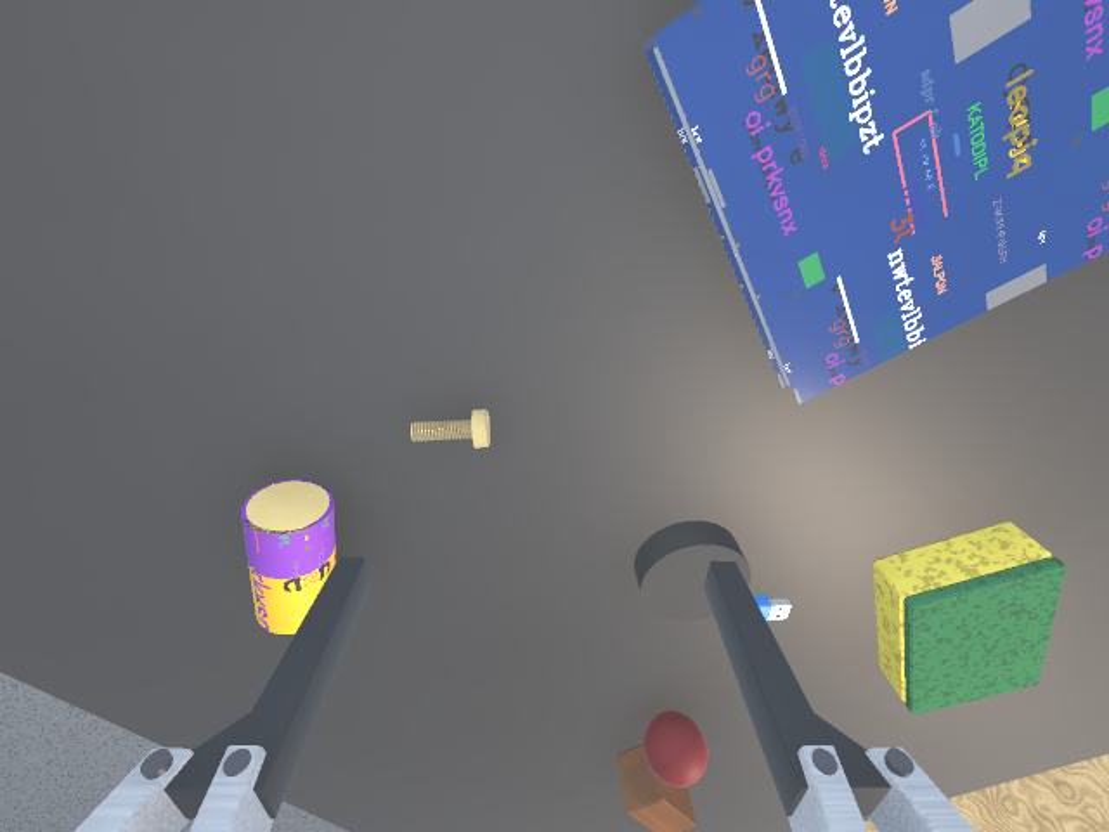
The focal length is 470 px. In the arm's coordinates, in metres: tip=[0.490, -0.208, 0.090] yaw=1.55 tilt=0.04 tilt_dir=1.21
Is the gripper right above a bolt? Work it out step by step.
Bolt: pixel (456, 429)
Spot straight below the gripper: (535, 446)
Error right in the image ≈ -0.031 m
Error up in the image ≈ 0.015 m
Image right, in the arm's axes = (cos(yaw), sin(yaw)) = (cos(1.55), sin(1.55)) = (0.021, 1.000)
Image up, in the arm's axes = (-sin(yaw), cos(yaw)) = (-1.000, 0.021)
Move = error right · image right + error up · image up = -0.031 · (0.021, 1.000) + 0.015 · (-1.000, 0.021) = (-0.016, -0.031) m
Goal = tip + move = (0.490, -0.208) + (-0.016, -0.031) = (0.474, -0.239) m
Length of the move = √((-0.016)² + (-0.031)²) = 0.035 m
Lined up (within 0.02 m)? 0.035 ≥ 0.02, so no
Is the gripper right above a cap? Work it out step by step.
Cap: pixel (683, 567)
Spot straight below the gripper: (535, 446)
Error right in the image ≈ 0.070 m
Error up in the image ≈ -0.058 m
Image right, in the arm's axes = (cos(yaw), sin(yaw)) = (cos(1.55), sin(1.55)) = (0.021, 1.000)
Image up, in the arm's axes = (-sin(yaw), cos(yaw)) = (-1.000, 0.021)
Move = error right · image right + error up · image up = 0.070 · (0.021, 1.000) + (-0.058) · (-1.000, 0.021) = (0.059, 0.069) m
Goal = tip + move = (0.490, -0.208) + (0.059, 0.069) = (0.549, -0.139) m
Length of the move = √(0.059² + 0.069²) = 0.091 m
Lined up (within 0.02 m)? 0.091 ≥ 0.02, so no
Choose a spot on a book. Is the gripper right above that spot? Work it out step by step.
Book: pixel (889, 162)
Spot straight below the gripper: (535, 446)
Error right in the image ≈ 0.104 m
Error up in the image ≈ 0.111 m
Image right, in the arm's axes = (cos(yaw), sin(yaw)) = (cos(1.55), sin(1.55)) = (0.021, 1.000)
Image up, in the arm's axes = (-sin(yaw), cos(yaw)) = (-1.000, 0.021)
Move = error right · image right + error up · image up = 0.104 · (0.021, 1.000) + 0.111 · (-1.000, 0.021) = (-0.109, 0.106) m
Goal = tip + move = (0.490, -0.208) + (-0.109, 0.106) = (0.381, -0.102) m
Length of the move = √((-0.109)² + 0.106²) = 0.152 m
Lined up (within 0.02 m)? 0.152 ≥ 0.02, so no
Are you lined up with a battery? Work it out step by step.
Battery: pixel (288, 550)
Spot straight below the gripper: (535, 446)
Error right in the image ≈ -0.096 m
Error up in the image ≈ -0.027 m
Image right, in the arm's axes = (cos(yaw), sin(yaw)) = (cos(1.55), sin(1.55)) = (0.021, 1.000)
Image up, in the arm's axes = (-sin(yaw), cos(yaw)) = (-1.000, 0.021)
Move = error right · image right + error up · image up = -0.096 · (0.021, 1.000) + (-0.027) · (-1.000, 0.021) = (0.025, -0.097) m
Goal = tip + move = (0.490, -0.208) + (0.025, -0.097) = (0.515, -0.305) m
Length of the move = √(0.025² + (-0.097)²) = 0.100 m
Lined up (within 0.02 m)? 0.100 ≥ 0.02, so no
